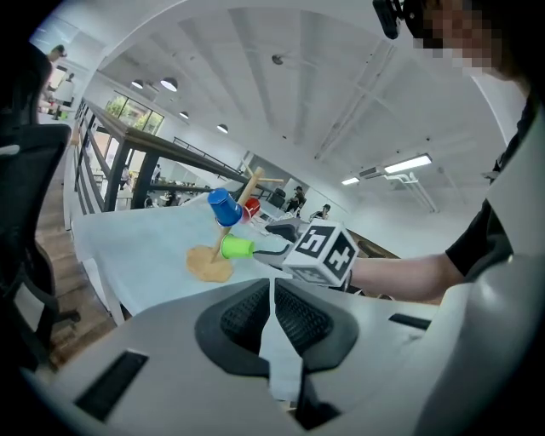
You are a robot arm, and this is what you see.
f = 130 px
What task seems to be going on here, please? Hanging cups on a wooden stand
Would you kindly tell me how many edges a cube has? A cube has 12 edges.
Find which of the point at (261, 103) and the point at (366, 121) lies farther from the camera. point at (261, 103)
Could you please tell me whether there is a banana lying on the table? No, there is no banana on the table.
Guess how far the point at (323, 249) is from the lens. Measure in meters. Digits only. 0.15
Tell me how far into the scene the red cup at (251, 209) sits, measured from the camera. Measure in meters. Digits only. 0.39
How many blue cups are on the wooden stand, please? There is one blue cup on the stand.
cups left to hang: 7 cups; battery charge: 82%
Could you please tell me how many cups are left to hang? There are 7 cups left to hang.
